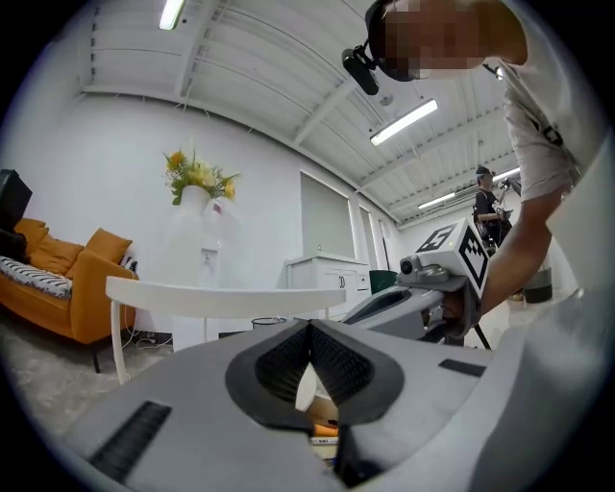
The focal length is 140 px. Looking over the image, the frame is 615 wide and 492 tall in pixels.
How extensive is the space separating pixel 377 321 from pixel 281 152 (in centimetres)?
267.3

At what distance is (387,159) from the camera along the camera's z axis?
8.635 ft

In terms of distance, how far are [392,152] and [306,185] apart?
198.8cm

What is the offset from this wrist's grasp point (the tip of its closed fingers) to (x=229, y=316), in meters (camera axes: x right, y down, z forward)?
(-0.082, 0.013, 0.009)

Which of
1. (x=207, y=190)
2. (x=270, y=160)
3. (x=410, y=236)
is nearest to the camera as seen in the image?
(x=207, y=190)

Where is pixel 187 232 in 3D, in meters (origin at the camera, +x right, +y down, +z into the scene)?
(-0.268, -0.032, 0.269)

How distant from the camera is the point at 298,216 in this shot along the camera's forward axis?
202.3cm

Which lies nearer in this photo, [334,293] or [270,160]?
[334,293]

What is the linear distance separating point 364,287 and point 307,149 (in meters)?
2.550

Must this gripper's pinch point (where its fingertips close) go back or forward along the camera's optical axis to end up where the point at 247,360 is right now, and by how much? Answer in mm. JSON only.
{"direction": "back", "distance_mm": 61}

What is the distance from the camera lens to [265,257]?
1539 mm

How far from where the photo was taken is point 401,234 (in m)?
5.014

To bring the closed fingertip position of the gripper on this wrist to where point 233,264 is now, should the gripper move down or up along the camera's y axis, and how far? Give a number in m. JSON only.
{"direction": "down", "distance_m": 0.124}

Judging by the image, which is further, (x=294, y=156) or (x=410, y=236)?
(x=410, y=236)

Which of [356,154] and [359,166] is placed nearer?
[356,154]

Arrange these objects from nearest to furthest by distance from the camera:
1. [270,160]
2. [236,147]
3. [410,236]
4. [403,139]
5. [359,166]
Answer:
[236,147] → [270,160] → [403,139] → [359,166] → [410,236]

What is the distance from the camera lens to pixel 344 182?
3.271 meters

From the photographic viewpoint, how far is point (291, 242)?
5.981 ft

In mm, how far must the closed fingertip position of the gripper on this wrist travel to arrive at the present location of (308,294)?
68

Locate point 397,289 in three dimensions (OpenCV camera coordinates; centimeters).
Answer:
(11.4, 5.5, 16.4)

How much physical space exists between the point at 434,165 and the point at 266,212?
13.144 ft

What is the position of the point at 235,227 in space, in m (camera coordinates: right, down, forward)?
(-0.746, -0.197, 1.407)

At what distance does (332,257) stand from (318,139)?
7.199ft

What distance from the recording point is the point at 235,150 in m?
1.621

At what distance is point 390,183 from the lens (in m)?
3.319

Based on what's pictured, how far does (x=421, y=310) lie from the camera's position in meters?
0.101

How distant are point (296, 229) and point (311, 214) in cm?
54.1
